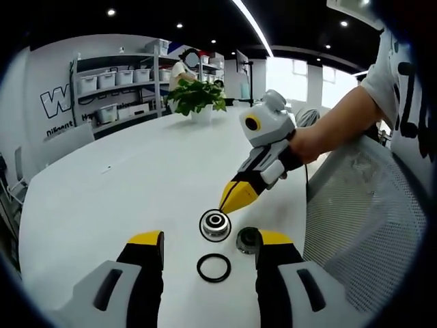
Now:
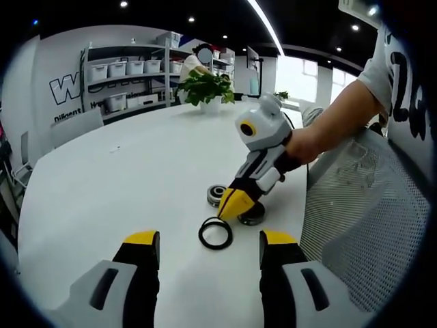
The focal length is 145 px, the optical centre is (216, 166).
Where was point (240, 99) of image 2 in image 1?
[231, 104]
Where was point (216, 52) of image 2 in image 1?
[205, 57]
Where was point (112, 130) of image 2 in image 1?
[105, 144]
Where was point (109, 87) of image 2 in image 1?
[100, 99]
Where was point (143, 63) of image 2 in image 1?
[132, 73]
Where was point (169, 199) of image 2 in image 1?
[163, 228]
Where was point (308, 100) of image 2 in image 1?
[300, 100]
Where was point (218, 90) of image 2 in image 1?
[209, 99]
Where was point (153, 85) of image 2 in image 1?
[144, 94]
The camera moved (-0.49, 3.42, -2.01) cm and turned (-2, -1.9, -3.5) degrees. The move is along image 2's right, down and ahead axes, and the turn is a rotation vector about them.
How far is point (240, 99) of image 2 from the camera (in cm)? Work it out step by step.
In image 1: (231, 104)
Lens distortion: too large to triangulate
Depth by eye ≈ 193.3 cm
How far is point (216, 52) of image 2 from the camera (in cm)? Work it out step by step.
In image 1: (205, 57)
Lens distortion: too large to triangulate
Depth by eye ≈ 299.8 cm
